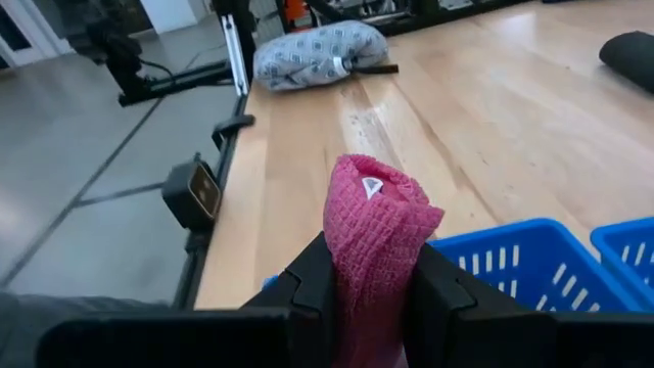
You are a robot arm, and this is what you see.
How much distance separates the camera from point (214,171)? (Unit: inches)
15.4 in.

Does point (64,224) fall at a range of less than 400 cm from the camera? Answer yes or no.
Yes.

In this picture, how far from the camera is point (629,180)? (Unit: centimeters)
24.2 cm.

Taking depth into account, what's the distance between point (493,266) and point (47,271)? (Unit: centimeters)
220.8 cm.

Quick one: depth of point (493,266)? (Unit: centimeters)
17.2 cm.

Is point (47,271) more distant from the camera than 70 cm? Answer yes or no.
Yes.

